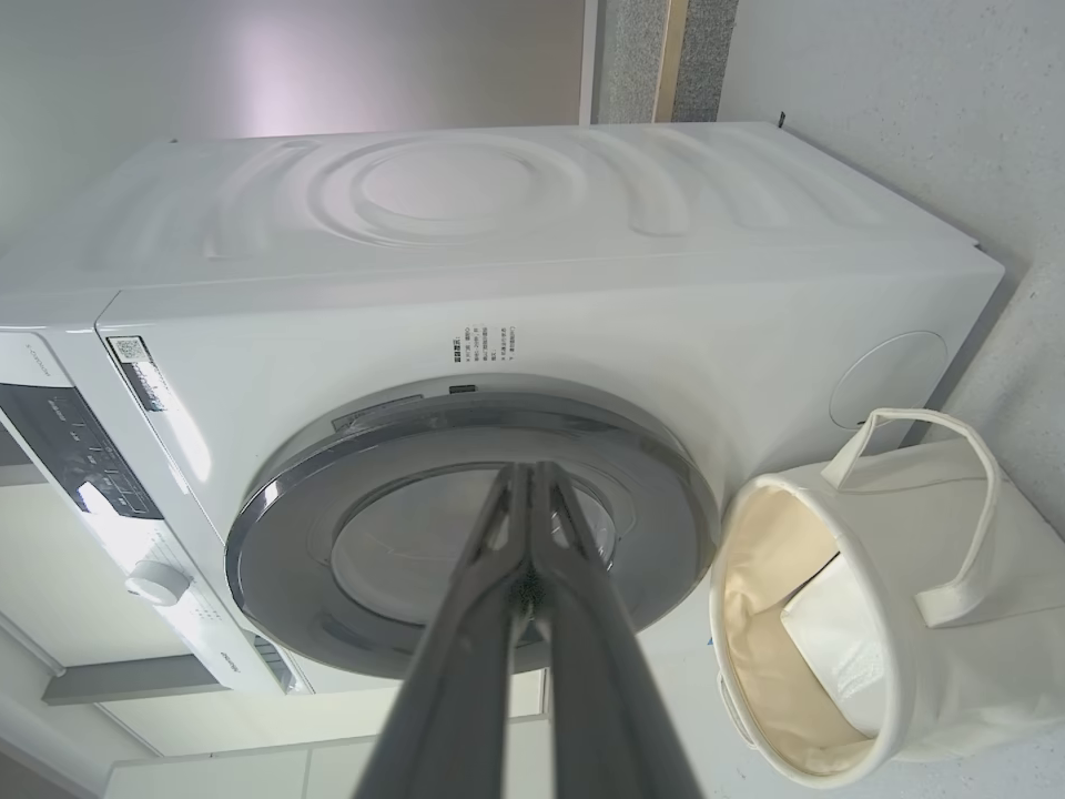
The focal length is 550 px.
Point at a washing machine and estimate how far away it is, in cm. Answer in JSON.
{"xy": [316, 323], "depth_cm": 38.0}
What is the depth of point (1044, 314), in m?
0.44
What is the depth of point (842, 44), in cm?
64.2
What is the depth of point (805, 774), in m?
0.47
